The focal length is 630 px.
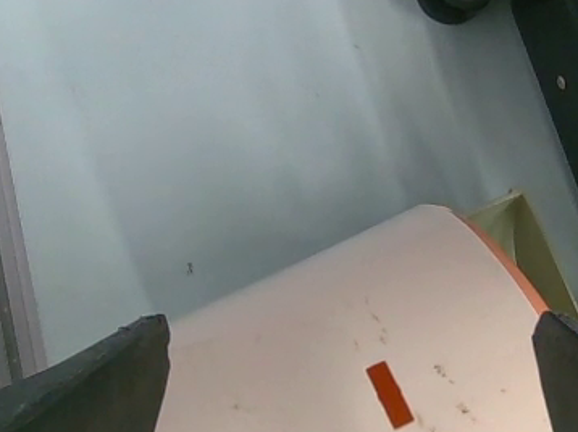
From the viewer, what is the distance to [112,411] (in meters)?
0.12

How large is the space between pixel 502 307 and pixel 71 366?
5.59 inches

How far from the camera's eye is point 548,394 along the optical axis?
13.2cm

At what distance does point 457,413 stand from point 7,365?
343 mm

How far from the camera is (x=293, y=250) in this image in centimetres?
43.9

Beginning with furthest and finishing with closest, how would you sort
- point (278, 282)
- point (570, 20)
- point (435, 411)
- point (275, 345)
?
1. point (570, 20)
2. point (278, 282)
3. point (275, 345)
4. point (435, 411)

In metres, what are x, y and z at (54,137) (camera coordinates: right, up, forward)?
(-0.159, 0.053, 0.452)

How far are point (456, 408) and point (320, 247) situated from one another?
0.837ft

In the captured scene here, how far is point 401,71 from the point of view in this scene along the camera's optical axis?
0.46m

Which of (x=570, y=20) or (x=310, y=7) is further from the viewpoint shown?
(x=310, y=7)

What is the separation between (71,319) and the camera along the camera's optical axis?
0.43 m

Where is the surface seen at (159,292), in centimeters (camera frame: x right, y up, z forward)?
(-8.6, -5.2, 43.4)

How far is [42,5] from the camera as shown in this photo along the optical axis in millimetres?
469

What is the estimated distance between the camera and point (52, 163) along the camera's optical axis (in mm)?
449

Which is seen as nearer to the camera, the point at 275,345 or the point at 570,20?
the point at 275,345

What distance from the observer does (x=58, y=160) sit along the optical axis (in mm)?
449

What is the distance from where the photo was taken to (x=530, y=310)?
20.3 cm

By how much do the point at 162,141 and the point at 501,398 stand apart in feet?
1.06

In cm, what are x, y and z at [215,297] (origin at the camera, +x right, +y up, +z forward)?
(-4.9, -5.6, 43.4)

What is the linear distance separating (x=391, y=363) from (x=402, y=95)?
298 millimetres

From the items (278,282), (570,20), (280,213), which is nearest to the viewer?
(278,282)

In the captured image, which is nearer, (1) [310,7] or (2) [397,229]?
(2) [397,229]

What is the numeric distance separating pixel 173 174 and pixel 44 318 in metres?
0.13
